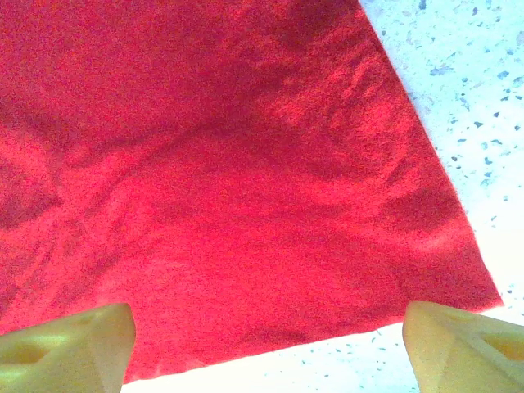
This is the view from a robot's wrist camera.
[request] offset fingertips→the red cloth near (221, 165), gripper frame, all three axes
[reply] Left: 2 cm, up: 2 cm, forward: 8 cm.
